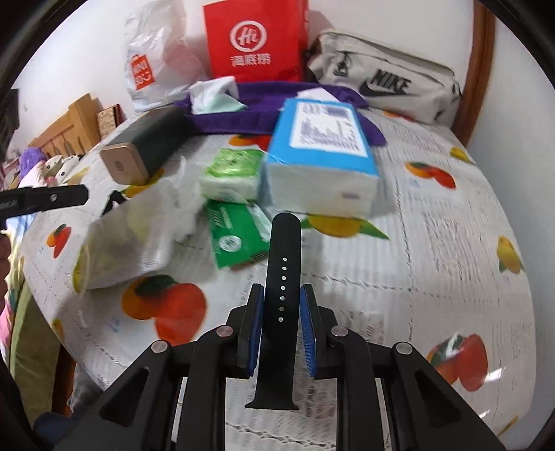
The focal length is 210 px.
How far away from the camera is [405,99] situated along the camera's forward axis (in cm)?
34.0

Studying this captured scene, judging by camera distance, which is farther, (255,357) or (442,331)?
(442,331)

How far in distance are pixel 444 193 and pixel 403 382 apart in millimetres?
261

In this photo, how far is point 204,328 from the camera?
133 mm

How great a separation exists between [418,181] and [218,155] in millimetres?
243

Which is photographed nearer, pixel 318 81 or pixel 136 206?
pixel 136 206

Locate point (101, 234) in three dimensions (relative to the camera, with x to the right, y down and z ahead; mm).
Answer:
(-171, -1, 148)

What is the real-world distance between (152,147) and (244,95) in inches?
11.00

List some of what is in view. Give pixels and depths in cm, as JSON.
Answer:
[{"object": "crumpled white pouch", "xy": [131, 239], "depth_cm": 15.1}, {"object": "flat green sachet", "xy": [239, 235], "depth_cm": 17.1}, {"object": "black watch strap", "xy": [283, 278], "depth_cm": 12.9}, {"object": "blue tissue pack", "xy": [322, 153], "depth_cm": 15.6}, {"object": "green tissue packet", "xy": [232, 169], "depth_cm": 18.6}]

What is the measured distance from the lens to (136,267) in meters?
0.14

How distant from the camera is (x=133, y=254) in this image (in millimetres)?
148

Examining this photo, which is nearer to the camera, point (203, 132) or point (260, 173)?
point (260, 173)

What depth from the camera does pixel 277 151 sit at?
15.9cm

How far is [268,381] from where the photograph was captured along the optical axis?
0.09 meters

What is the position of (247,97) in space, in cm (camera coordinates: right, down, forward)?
(-7.6, -30.6, 39.6)

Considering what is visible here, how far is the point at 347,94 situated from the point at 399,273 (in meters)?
0.32

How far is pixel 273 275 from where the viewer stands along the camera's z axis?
12.9 cm

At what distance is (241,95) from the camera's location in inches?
15.71
